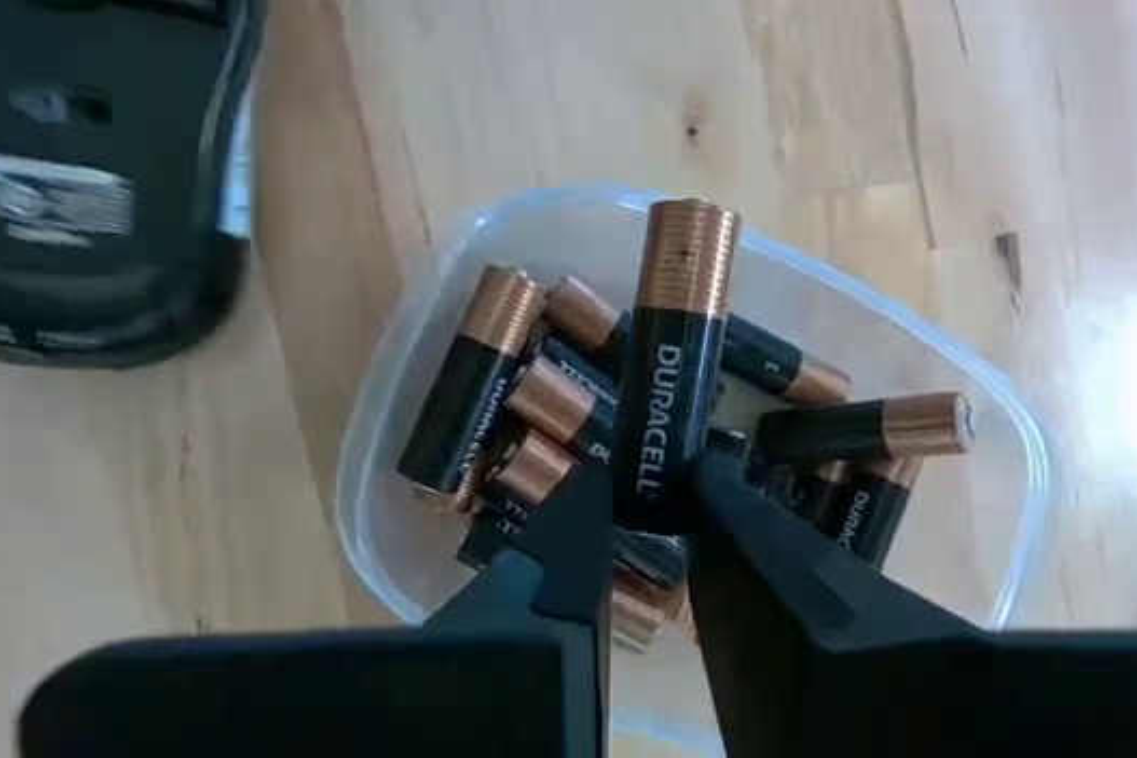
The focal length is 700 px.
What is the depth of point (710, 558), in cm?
8.6
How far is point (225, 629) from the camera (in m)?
0.16
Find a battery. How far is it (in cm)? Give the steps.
Location: (454, 426)
Endpoints: (428, 486), (523, 273)
Apparent size = √((523 − 428)² + (486 − 273)²) = 233 px
True size ≈ 4.8 cm
Depth = focal length × true size ÷ apparent size = 700 × 4.8 ÷ 233 = 14.4 cm
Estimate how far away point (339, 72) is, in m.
0.16
